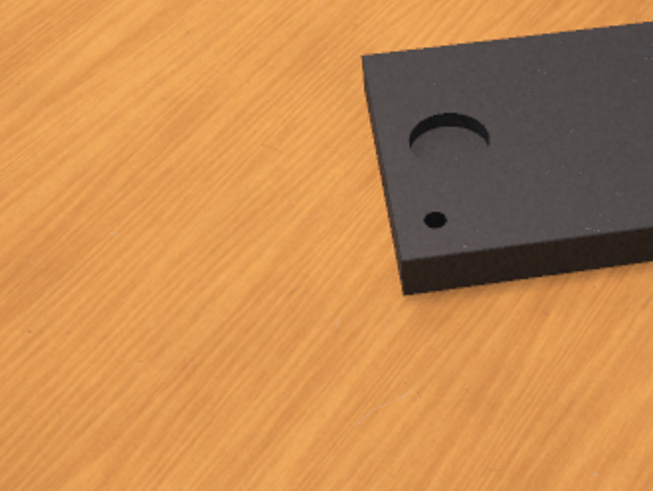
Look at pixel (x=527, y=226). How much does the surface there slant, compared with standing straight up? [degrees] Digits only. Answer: 90
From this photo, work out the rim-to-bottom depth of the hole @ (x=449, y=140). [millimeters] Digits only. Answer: 8
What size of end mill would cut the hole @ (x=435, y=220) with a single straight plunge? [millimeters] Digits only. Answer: 9
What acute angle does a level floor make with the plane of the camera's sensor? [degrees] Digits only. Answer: 42
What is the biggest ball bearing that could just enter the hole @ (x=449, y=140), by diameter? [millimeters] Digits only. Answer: 35
